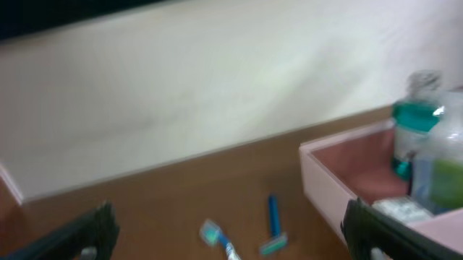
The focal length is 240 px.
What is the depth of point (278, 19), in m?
0.56
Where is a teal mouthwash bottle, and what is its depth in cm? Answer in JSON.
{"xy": [417, 111], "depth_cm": 32.6}
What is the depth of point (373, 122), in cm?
59.9
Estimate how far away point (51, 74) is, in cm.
54.4
